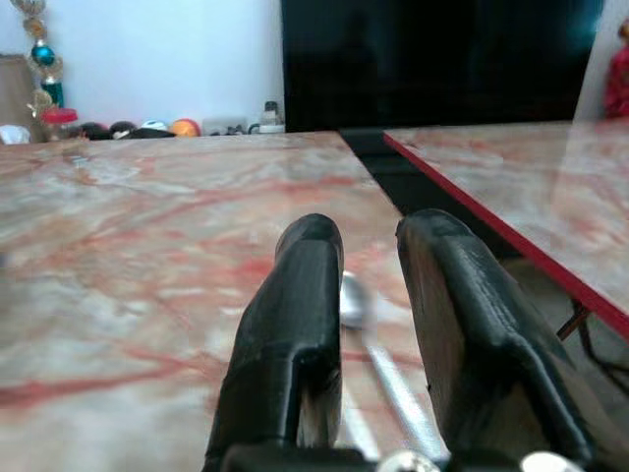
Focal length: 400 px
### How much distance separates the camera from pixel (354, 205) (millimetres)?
530 millimetres.

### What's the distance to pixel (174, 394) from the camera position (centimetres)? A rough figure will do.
25 centimetres.

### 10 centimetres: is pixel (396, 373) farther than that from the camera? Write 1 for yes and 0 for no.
1

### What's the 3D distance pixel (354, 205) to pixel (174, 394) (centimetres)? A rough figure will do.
35 centimetres.

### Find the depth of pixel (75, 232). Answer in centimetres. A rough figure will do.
46 centimetres.

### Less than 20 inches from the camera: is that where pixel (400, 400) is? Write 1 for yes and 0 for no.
1

